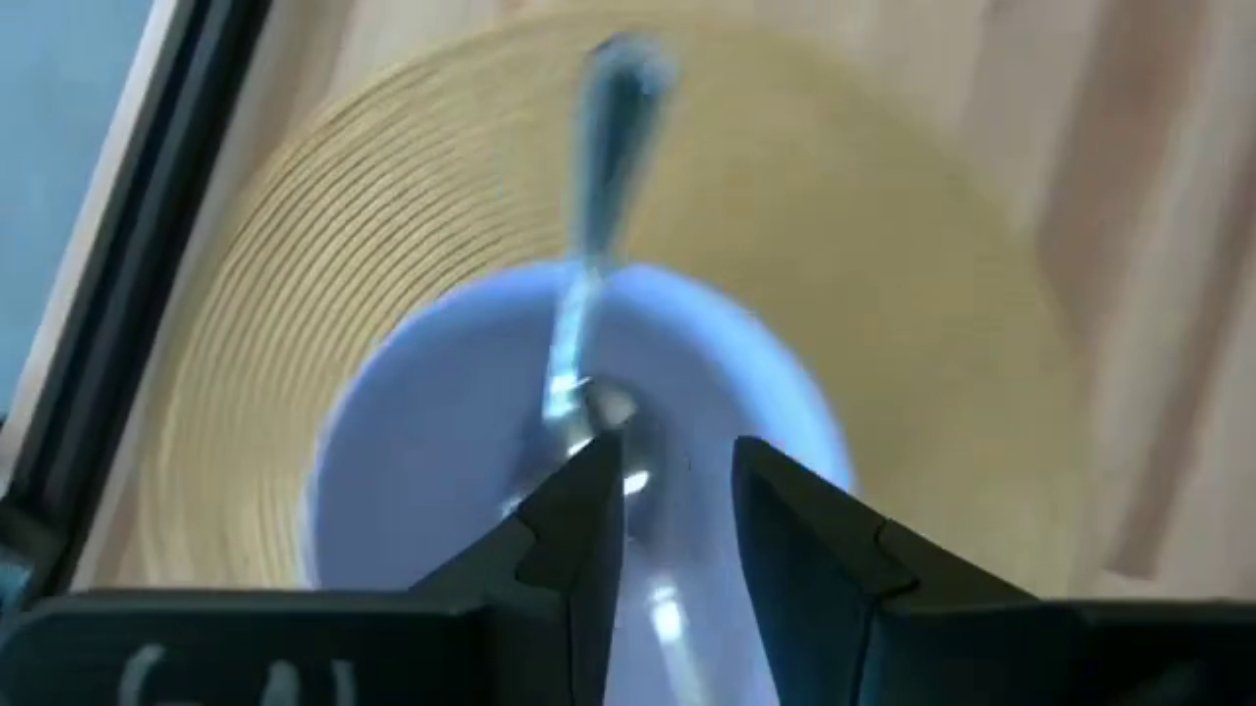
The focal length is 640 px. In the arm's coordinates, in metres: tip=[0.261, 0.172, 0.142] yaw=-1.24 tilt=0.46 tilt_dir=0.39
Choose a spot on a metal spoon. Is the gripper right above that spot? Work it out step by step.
Metal spoon: pixel (591, 257)
Where the gripper would land: (672, 448)
Error right in the picture ≈ -0.024 m
Error up in the picture ≈ 0.055 m
Picture right, in the arm's axes = (cos(yaw), sin(yaw)) = (cos(-1.24), sin(-1.24)) = (0.325, -0.946)
Picture up, in the arm's axes = (-sin(yaw), cos(yaw)) = (0.946, 0.325)
Move = error right · picture right + error up · picture up = -0.024 · (0.325, -0.946) + 0.055 · (0.946, 0.325) = (0.044, 0.041) m
Goal = tip + move = (0.261, 0.172) + (0.044, 0.041) = (0.305, 0.213) m
Length of the move = √(0.044² + 0.041²) = 0.060 m
Lined up (within 0.02 m)? 0.060 ≥ 0.02, so no
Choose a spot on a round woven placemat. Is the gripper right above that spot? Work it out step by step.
Round woven placemat: pixel (297, 257)
Where the gripper would land: (672, 448)
Error right in the picture ≈ -0.147 m
Error up in the picture ≈ 0.075 m
Picture right, in the arm's axes = (cos(yaw), sin(yaw)) = (cos(-1.24), sin(-1.24)) = (0.325, -0.946)
Picture up, in the arm's axes = (-sin(yaw), cos(yaw)) = (0.946, 0.325)
Move = error right · picture right + error up · picture up = -0.147 · (0.325, -0.946) + 0.075 · (0.946, 0.325) = (0.023, 0.163) m
Goal = tip + move = (0.261, 0.172) + (0.023, 0.163) = (0.284, 0.335) m
Length of the move = √(0.023² + 0.163²) = 0.165 m
Lined up (within 0.02 m)? 0.165 ≥ 0.02, so no
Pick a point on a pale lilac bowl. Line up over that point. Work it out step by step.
Pale lilac bowl: pixel (434, 452)
Where the gripper would land: (672, 448)
Error right in the picture ≈ -0.076 m
Error up in the picture ≈ 0.001 m
Picture right, in the arm's axes = (cos(yaw), sin(yaw)) = (cos(-1.24), sin(-1.24)) = (0.325, -0.946)
Picture up, in the arm's axes = (-sin(yaw), cos(yaw)) = (0.946, 0.325)
Move = error right · picture right + error up · picture up = -0.076 · (0.325, -0.946) + 0.001 · (0.946, 0.325) = (-0.024, 0.072) m
Goal = tip + move = (0.261, 0.172) + (-0.024, 0.072) = (0.237, 0.244) m
Length of the move = √((-0.024)² + 0.072²) = 0.076 m
Already lined up (within 0.02 m)? 0.076 ≥ 0.02, so no
